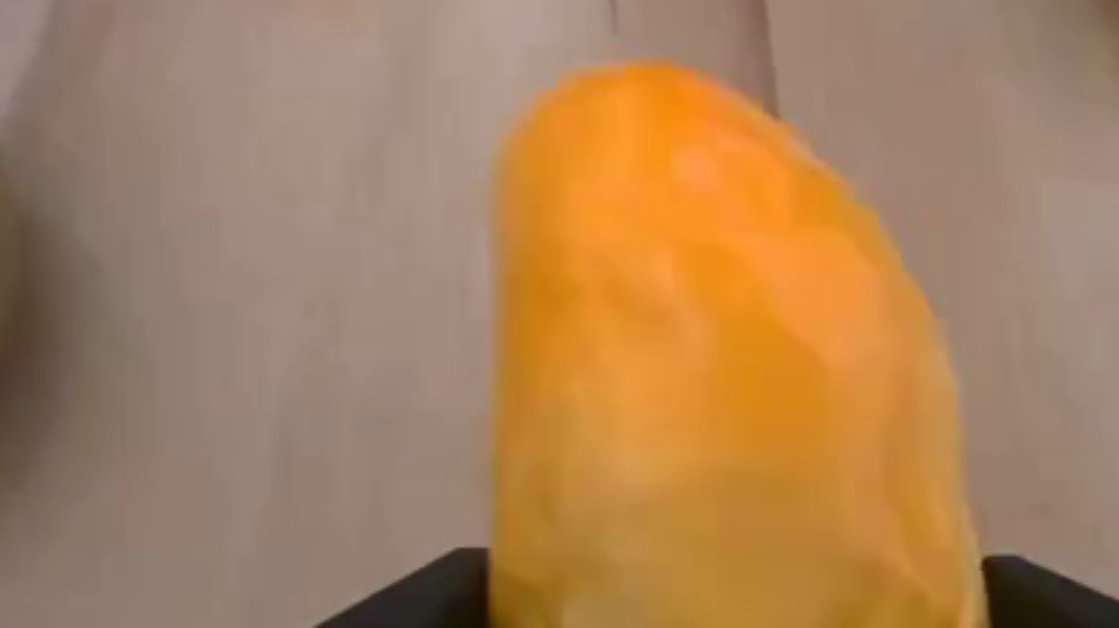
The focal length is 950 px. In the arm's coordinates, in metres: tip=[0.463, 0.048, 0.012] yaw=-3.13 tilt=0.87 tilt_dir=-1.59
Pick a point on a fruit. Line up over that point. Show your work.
Fruit: at (730, 480)
Where the gripper would land: (757, 587)
Gap right in the image: about -0.005 m
Gap up in the image: about 0.003 m
Image right, in the arm's axes = (cos(yaw), sin(yaw)) = (cos(-3.13), sin(-3.13)) = (-1.000, -0.012)
Image up, in the arm's axes = (-sin(yaw), cos(yaw)) = (0.012, -1.000)
Move = gap right * image right + gap up * image up = -0.005 * (-1.000, -0.012) + 0.003 * (0.012, -1.000) = (0.005, -0.003) m
New position = tip + move = (0.463, 0.048) + (0.005, -0.003) = (0.468, 0.045) m
Length of the move = sqrt(0.005^2 + (-0.003)^2) = 0.006 m
Lined up before moving (within 0.02 m)? 0.006 < 0.02, so yes
